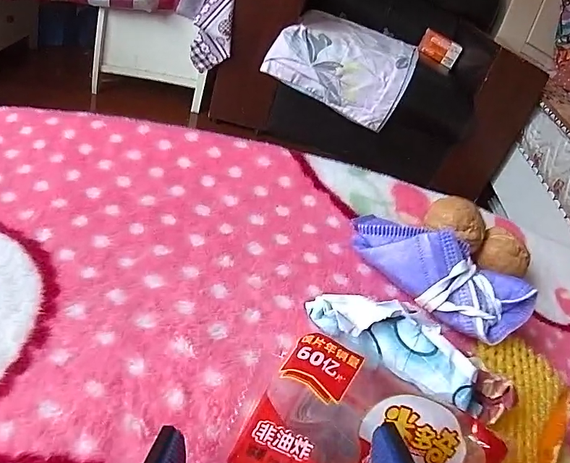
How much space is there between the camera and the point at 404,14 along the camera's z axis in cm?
145.1

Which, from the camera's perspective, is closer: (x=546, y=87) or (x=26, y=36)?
(x=546, y=87)

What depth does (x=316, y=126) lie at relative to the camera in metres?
1.289

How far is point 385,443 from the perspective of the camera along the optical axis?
0.102 m

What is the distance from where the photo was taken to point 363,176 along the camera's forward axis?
27.1cm

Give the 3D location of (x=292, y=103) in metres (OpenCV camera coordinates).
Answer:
(0.022, -0.374, 1.257)

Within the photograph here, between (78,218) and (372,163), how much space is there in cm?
122.0

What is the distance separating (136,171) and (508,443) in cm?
22.0

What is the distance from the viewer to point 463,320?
7.68 inches

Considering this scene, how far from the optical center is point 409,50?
1300 millimetres

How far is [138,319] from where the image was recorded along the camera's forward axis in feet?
0.532

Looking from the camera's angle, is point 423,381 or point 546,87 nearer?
point 423,381

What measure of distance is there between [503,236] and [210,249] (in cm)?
16.9

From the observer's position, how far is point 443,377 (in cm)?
14.7

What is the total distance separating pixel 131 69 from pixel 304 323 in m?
1.379

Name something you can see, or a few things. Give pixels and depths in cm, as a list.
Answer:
- red snack wrapper (307, 455): 12.0 cm
- crumpled blue-and-white wrapper (401, 346): 15.4 cm

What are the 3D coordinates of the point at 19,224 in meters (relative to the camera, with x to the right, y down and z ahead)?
(-0.121, -0.009, 0.180)

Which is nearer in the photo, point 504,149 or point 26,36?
point 504,149
